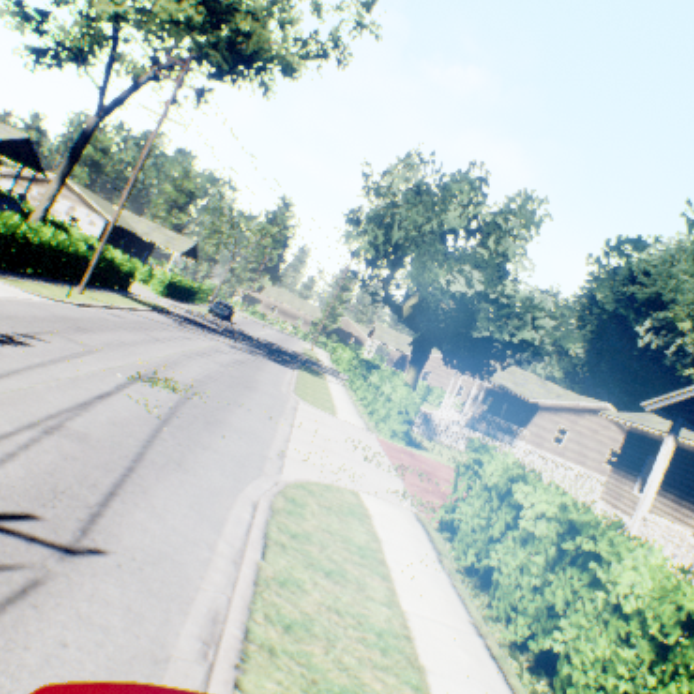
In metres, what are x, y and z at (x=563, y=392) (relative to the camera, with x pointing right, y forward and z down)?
(19.28, 50.69, 4.13)

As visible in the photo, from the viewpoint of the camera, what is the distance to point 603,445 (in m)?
46.9

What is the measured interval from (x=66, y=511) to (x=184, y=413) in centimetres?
699

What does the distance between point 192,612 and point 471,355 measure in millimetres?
26852

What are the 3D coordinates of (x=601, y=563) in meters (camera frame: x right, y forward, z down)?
(3.01, 6.69, 2.57)

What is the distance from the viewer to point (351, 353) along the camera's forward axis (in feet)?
186

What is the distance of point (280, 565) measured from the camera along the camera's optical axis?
25.2 ft

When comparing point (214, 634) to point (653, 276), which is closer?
point (214, 634)

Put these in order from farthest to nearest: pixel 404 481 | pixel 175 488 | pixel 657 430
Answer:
1. pixel 657 430
2. pixel 404 481
3. pixel 175 488

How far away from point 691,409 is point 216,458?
10513mm

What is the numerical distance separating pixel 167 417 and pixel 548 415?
3901 centimetres

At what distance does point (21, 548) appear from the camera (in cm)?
618

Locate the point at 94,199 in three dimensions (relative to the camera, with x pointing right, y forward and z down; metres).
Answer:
(-25.53, 67.63, -15.29)

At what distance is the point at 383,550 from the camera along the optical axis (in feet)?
32.1

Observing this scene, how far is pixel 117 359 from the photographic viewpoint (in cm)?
1764

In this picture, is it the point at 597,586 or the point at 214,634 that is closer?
the point at 214,634

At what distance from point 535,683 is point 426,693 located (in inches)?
84.0

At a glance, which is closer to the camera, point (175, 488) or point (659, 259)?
point (175, 488)

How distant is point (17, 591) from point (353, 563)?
14.4ft

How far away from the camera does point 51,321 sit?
19.3 meters

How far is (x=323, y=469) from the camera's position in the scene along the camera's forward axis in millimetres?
14017

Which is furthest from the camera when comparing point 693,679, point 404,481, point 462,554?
point 404,481

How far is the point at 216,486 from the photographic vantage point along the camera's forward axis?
33.3 ft
